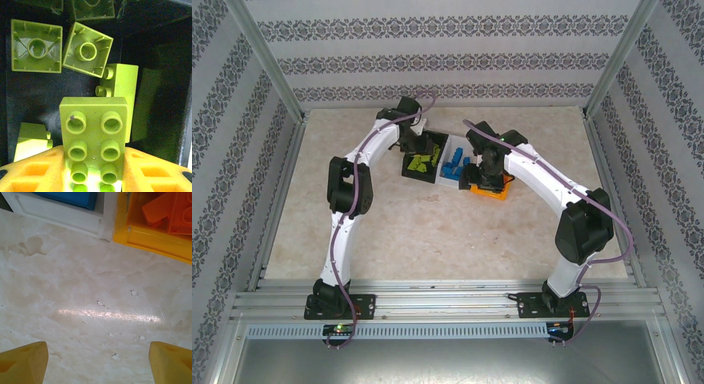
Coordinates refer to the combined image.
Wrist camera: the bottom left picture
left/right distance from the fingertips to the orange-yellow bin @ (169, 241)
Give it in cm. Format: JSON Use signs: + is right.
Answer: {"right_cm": 6.8}
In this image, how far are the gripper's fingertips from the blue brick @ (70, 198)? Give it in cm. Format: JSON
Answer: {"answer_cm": 14.9}
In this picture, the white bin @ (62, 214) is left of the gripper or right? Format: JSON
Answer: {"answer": "left"}
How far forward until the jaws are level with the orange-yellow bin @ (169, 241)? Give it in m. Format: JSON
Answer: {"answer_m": 0.083}
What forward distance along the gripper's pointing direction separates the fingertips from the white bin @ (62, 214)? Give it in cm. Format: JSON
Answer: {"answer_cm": 11.3}
